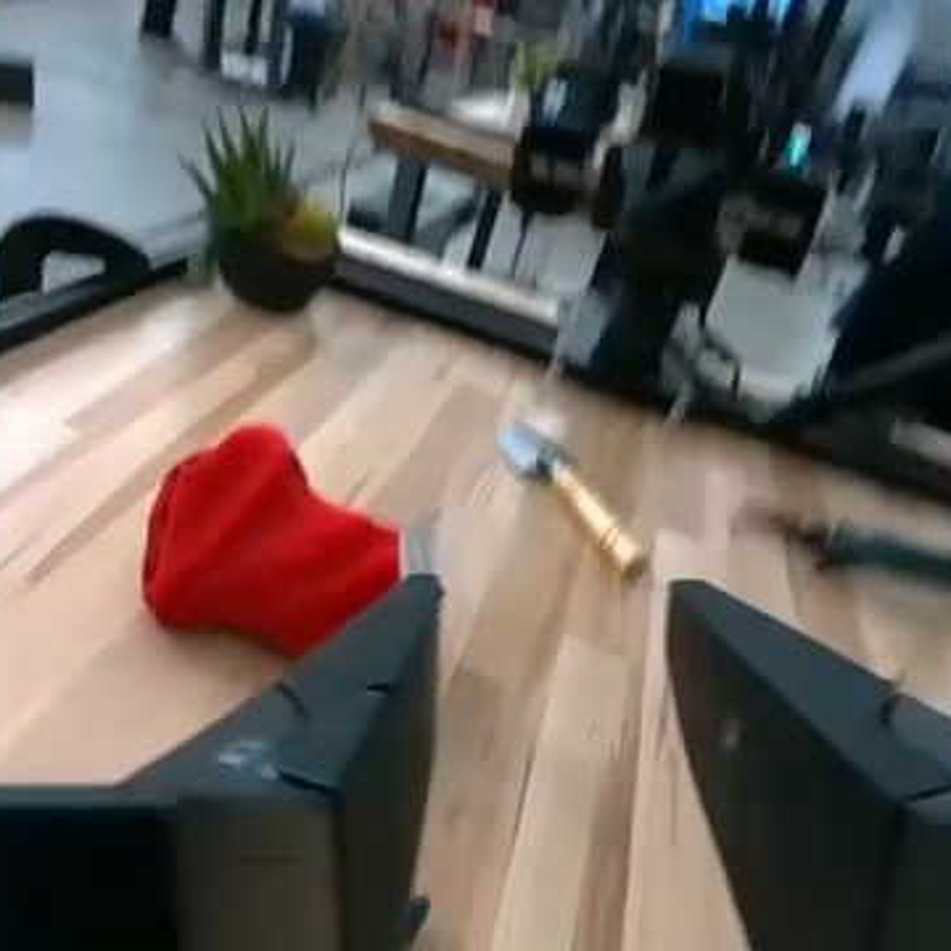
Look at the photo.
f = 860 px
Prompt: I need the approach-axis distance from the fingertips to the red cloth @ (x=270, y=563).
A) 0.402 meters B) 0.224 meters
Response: B)

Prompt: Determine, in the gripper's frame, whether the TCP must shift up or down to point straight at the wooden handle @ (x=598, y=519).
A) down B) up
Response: A)

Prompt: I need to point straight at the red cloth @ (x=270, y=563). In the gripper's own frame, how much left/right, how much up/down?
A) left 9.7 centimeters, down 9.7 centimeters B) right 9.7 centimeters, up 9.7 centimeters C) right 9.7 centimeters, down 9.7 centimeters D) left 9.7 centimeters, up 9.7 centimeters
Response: A)

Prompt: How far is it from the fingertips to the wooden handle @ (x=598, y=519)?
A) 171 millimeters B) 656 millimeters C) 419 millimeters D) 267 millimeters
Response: C)

